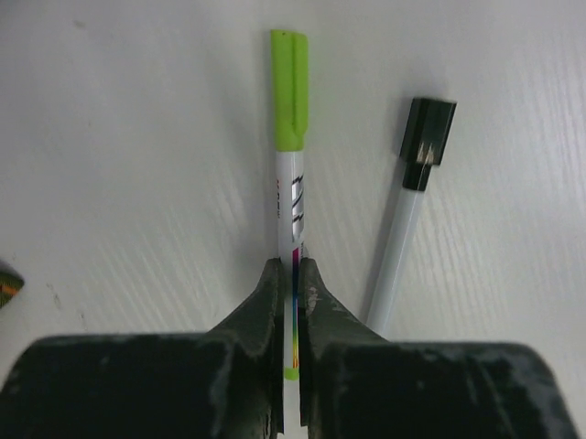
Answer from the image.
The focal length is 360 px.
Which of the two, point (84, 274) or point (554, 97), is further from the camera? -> point (84, 274)
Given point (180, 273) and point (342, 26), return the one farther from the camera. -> point (180, 273)
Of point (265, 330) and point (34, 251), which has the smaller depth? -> point (265, 330)
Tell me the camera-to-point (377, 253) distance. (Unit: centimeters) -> 14.6 cm
